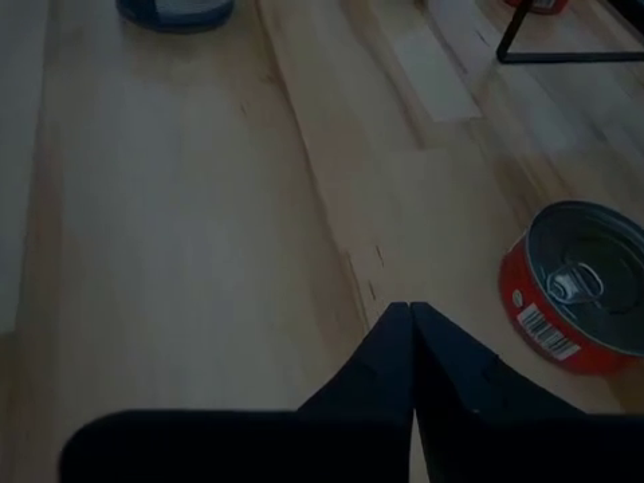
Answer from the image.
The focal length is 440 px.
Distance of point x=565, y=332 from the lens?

7.2 inches.

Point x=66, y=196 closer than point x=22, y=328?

No.

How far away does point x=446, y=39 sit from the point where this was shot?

13.8 inches.

